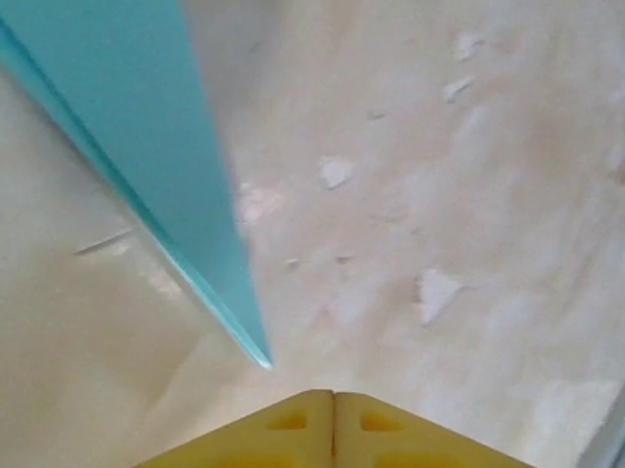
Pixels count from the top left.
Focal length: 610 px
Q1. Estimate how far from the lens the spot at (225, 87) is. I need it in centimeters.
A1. 9.9 centimeters

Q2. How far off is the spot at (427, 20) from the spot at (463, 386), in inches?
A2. 3.5 inches

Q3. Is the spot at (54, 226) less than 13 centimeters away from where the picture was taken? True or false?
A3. true

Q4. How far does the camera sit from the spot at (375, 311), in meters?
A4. 0.129 meters

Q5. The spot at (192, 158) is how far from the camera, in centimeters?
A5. 9.5 centimeters

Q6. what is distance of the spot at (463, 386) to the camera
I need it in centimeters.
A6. 15.3 centimeters

